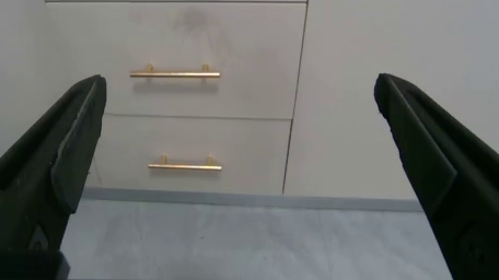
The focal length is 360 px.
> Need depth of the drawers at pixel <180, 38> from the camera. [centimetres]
Depth: 58.7 cm.
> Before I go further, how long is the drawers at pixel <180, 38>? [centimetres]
Somewhere around 38.2 cm.
